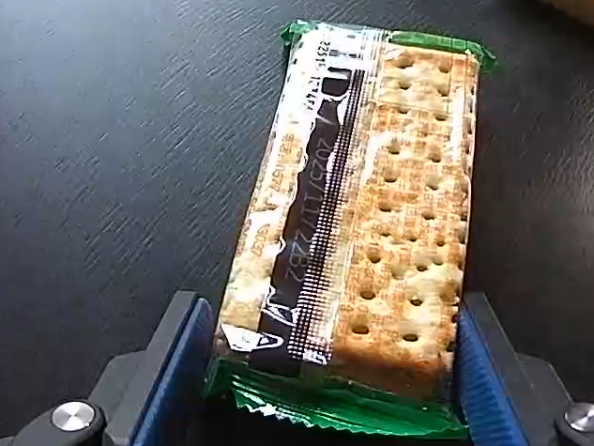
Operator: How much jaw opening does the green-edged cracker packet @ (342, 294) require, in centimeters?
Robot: 4.8 centimeters
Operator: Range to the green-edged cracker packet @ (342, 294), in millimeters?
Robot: 114 millimeters
